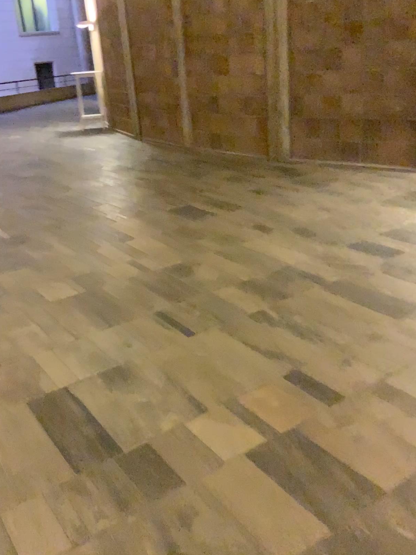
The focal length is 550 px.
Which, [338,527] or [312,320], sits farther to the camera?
[312,320]

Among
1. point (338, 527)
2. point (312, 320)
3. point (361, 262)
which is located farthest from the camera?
point (361, 262)

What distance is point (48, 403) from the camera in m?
2.45

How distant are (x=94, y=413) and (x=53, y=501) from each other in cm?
50

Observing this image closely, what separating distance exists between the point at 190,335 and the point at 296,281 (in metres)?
0.91

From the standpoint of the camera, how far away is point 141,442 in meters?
2.17

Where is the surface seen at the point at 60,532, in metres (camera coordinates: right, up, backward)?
(-0.48, -0.83, -1.77)

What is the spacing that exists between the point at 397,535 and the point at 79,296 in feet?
7.96

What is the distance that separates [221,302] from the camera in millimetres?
3315

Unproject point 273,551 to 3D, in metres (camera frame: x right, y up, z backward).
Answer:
(0.20, -0.82, -1.65)

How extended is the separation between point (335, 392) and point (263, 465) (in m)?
0.55

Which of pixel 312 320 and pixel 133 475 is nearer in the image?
pixel 133 475

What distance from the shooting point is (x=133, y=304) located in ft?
11.1

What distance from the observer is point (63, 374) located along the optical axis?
2.67m

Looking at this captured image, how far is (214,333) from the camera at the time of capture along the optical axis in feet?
9.73

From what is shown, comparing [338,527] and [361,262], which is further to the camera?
[361,262]

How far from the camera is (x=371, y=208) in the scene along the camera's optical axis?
4.83 m

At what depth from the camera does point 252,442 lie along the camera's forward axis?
211 centimetres

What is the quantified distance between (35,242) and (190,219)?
4.43ft

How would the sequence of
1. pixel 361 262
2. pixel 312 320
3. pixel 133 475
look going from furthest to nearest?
pixel 361 262 → pixel 312 320 → pixel 133 475

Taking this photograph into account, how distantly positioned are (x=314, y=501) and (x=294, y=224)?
119 inches

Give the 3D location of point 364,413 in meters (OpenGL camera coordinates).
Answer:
(0.63, -0.55, -2.23)

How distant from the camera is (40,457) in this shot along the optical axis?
2.13m
